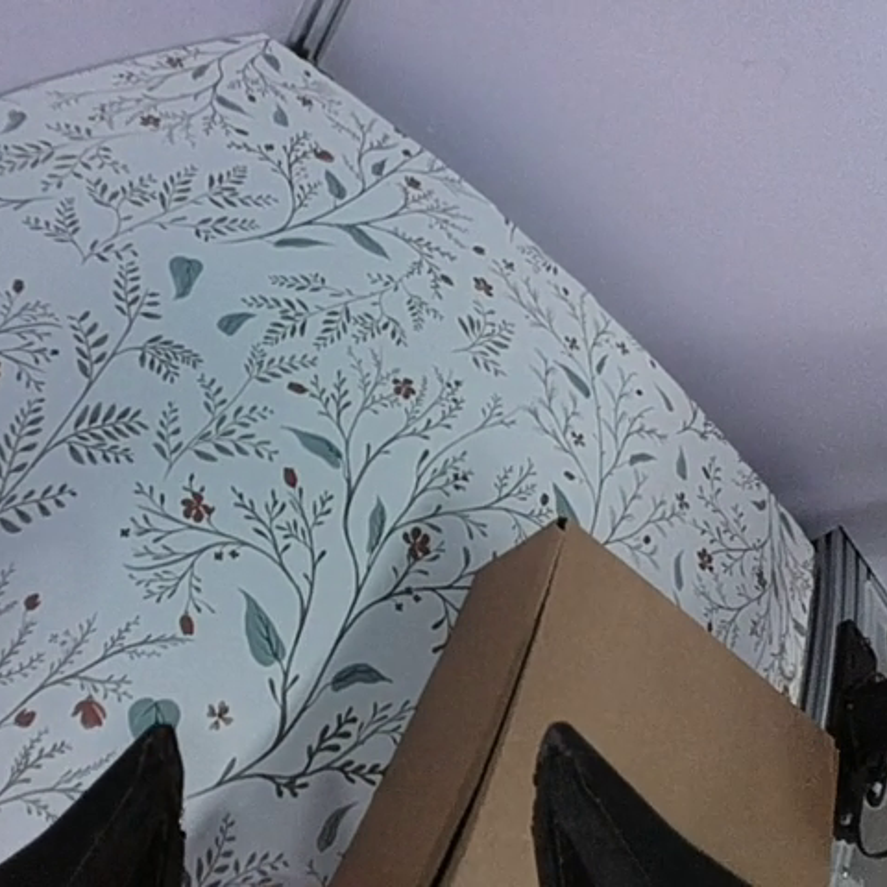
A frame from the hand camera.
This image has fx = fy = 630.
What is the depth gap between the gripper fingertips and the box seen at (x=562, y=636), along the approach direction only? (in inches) 4.3 inches
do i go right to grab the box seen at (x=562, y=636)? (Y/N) Y
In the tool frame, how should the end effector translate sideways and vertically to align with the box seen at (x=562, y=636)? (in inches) 3.0 inches to the right, 3.0 inches down
